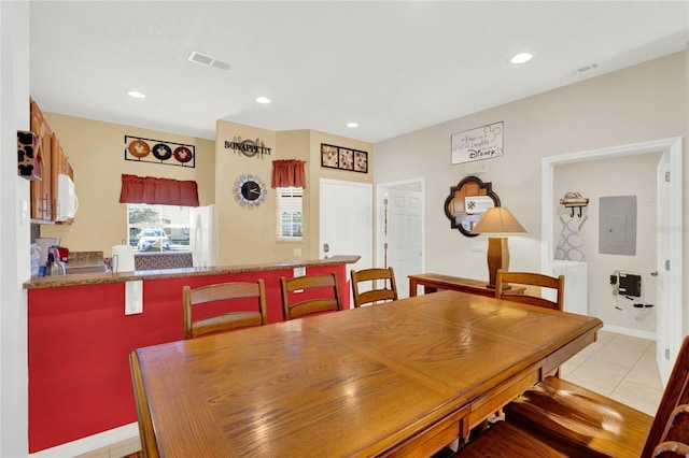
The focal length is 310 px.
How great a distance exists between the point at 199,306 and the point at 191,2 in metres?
1.98

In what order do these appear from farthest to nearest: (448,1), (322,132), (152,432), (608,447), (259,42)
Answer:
(322,132) > (259,42) > (448,1) > (608,447) > (152,432)

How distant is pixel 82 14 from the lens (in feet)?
6.74

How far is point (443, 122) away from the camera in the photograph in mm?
4055

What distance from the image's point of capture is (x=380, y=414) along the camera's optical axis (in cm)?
77

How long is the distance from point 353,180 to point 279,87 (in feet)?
6.67

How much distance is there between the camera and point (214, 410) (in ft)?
2.63

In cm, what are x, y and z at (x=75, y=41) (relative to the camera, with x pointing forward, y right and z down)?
(233, -202, -141)

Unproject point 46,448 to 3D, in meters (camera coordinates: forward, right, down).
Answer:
(1.72, -1.66, 1.23)

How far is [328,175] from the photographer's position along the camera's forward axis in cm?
458

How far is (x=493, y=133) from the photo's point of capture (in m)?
3.57

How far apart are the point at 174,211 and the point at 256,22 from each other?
3503 millimetres

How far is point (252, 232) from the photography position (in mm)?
4312

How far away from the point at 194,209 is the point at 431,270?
11.9ft

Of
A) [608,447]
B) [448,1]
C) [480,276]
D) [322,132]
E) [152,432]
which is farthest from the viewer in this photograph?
[322,132]

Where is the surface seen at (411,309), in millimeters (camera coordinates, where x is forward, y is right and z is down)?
(1786, 389, 464)

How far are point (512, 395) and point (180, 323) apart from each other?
198 cm

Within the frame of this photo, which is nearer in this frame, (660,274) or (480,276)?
(660,274)

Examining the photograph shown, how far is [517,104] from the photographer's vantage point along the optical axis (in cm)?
337

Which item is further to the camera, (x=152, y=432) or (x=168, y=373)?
(x=168, y=373)

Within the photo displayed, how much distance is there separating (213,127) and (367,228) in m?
2.68

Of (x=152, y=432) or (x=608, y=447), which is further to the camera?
(x=608, y=447)

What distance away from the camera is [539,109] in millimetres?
3199
